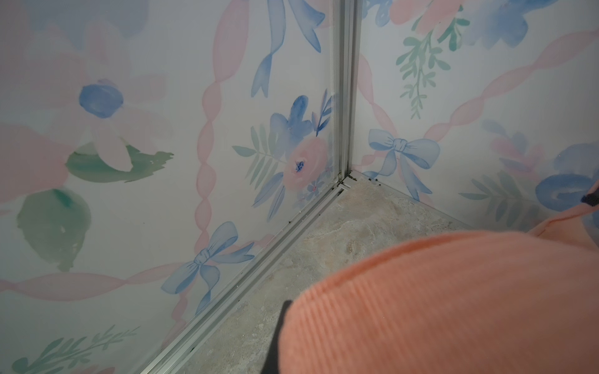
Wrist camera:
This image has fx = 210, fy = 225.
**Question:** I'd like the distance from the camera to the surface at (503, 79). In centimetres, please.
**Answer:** It's about 27.4 centimetres away.

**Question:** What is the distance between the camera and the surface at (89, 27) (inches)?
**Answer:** Its depth is about 6.5 inches.

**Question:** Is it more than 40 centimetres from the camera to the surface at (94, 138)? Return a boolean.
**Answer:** false

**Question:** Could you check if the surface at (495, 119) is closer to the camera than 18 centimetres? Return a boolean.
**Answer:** false

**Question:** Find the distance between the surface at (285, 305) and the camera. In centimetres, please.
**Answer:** That's 9.1 centimetres.

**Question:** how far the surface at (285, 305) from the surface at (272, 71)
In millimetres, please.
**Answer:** That's roughly 304 millimetres.

